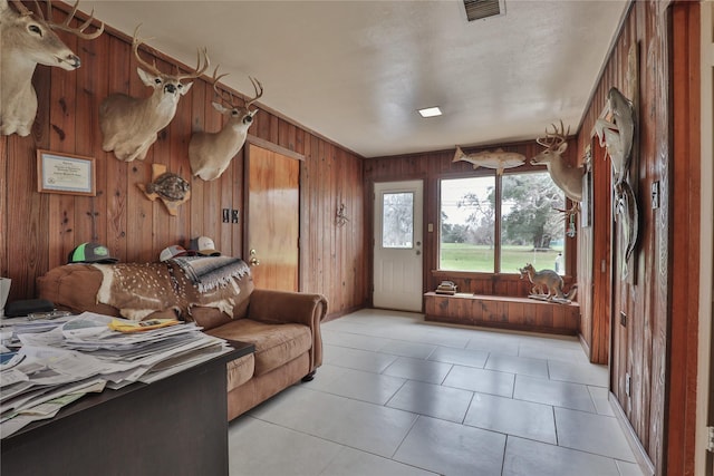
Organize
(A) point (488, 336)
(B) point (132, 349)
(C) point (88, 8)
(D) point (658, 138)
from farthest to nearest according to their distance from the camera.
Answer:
(A) point (488, 336) → (C) point (88, 8) → (D) point (658, 138) → (B) point (132, 349)

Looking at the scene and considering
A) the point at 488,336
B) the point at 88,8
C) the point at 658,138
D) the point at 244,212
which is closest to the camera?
the point at 658,138

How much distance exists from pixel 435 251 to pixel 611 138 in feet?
12.0

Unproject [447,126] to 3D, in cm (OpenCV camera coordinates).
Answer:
(111, -137, 434)

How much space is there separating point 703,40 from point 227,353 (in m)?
2.06

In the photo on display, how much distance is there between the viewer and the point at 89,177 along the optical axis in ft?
7.54

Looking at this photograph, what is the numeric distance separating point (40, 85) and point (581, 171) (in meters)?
4.67

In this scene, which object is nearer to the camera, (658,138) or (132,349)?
(132,349)

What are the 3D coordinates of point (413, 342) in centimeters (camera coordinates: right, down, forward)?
(63, 117, 396)

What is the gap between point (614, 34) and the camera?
2354 millimetres

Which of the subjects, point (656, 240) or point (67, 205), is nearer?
point (656, 240)

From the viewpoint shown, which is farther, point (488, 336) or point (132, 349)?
point (488, 336)

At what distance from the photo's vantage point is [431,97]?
346cm

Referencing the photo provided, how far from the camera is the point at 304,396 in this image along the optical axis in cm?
263

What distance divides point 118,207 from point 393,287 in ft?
13.8

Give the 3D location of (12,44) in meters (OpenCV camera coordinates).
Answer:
(-1.67, -0.94, 1.71)

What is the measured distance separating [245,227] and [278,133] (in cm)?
121

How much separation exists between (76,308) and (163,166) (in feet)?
4.04

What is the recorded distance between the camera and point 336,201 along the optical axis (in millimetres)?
5223

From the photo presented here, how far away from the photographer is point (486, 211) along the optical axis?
17.4 ft

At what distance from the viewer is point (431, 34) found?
2.39m

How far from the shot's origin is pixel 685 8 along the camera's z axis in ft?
4.61

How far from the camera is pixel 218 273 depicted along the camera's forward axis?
9.14 feet
